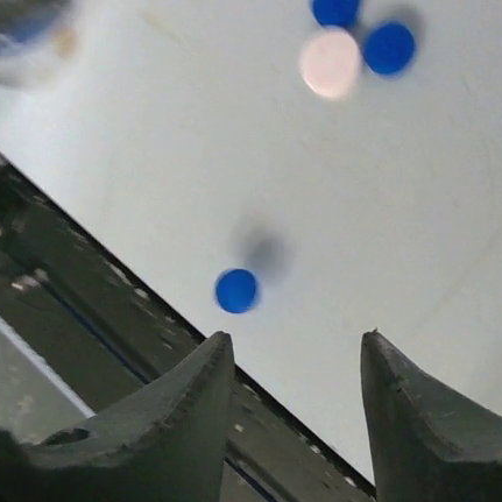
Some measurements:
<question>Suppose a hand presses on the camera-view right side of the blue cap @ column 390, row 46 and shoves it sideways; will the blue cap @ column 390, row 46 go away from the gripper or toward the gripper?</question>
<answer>toward the gripper</answer>
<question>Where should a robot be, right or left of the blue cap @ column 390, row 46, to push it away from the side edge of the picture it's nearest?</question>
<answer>right</answer>
